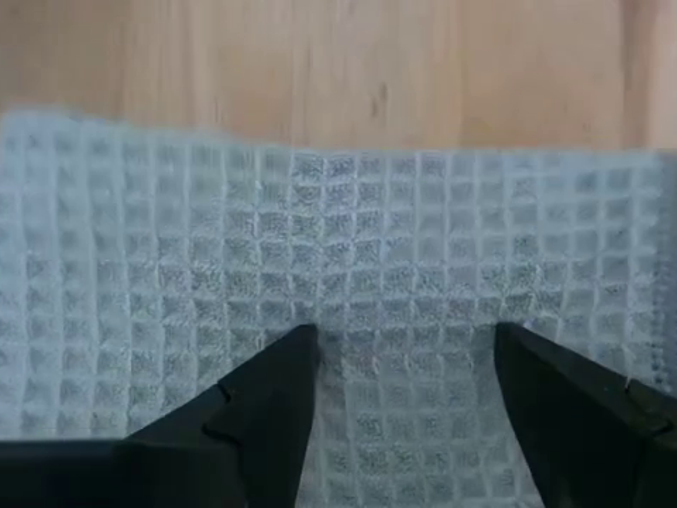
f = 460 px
* **vertical fingertip jog to the light grey waffle cloth @ <330, 227> in wrist frame (inches; count up as positive):** 1.0
* **left or right from the fingertips to the light grey waffle cloth @ <330, 227>:** left
